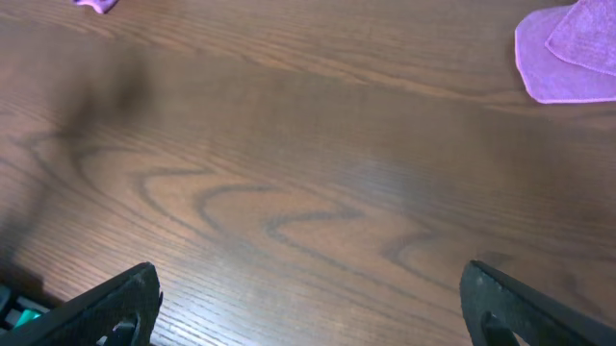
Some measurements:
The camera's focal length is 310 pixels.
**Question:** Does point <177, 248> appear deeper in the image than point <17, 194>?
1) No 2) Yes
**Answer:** 1

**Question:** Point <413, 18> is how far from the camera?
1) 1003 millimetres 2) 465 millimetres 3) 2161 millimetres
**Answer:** 2

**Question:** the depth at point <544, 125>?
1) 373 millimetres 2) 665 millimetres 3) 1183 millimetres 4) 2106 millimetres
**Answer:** 1

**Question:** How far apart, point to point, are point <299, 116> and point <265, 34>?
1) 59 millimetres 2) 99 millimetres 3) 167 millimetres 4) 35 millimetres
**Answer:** 3

